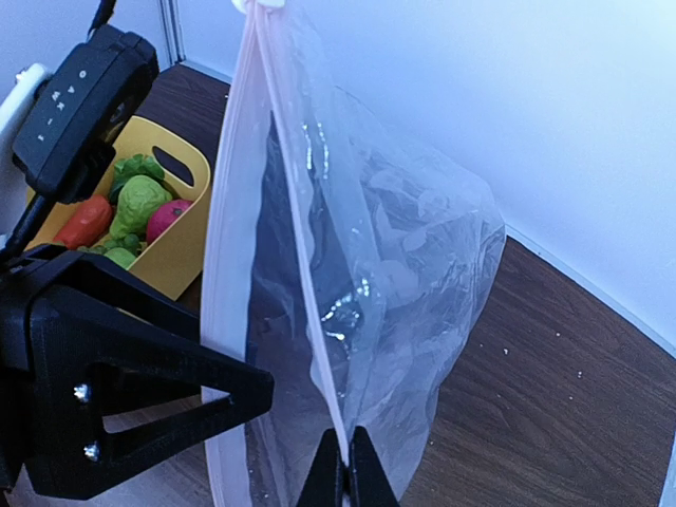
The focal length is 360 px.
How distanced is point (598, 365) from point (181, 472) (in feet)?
1.607

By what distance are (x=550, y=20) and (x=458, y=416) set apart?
0.424 m

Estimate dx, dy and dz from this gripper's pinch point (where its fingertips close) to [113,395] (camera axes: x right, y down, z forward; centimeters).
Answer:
(-9.3, 0.3, 2.2)

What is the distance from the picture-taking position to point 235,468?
0.298 feet

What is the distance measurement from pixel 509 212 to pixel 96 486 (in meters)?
0.521

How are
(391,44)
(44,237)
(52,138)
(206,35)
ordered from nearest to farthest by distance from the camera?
(52,138) → (44,237) → (391,44) → (206,35)

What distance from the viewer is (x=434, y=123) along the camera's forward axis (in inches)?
17.91

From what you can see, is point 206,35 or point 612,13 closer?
point 612,13

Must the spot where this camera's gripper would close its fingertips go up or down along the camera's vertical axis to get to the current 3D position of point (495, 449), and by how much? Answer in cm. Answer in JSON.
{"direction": "down", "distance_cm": 14.7}

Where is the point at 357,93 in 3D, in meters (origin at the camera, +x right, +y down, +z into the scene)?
(0.021, -0.233, 0.494)

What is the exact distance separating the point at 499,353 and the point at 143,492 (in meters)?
0.395

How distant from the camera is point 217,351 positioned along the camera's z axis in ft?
0.347

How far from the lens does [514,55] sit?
33.1 cm

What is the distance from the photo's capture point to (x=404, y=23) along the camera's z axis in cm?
38.2

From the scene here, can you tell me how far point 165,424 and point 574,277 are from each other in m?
0.533

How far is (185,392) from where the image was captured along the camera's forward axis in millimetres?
128

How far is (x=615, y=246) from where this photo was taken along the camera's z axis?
1.283 feet

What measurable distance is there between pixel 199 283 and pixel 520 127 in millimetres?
418

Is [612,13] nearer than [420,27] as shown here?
Yes

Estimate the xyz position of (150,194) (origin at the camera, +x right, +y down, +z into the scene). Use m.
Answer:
(-0.213, -0.062, 0.354)

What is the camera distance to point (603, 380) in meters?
0.353

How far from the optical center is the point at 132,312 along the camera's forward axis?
115mm

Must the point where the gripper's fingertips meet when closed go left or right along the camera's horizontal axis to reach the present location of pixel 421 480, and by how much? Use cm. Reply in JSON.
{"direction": "right", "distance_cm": 7.2}

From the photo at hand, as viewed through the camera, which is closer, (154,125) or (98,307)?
(98,307)

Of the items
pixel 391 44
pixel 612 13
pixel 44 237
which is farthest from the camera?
pixel 391 44

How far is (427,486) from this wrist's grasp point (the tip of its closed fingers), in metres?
0.263

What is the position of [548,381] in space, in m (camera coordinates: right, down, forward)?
(0.238, 0.151, 0.349)
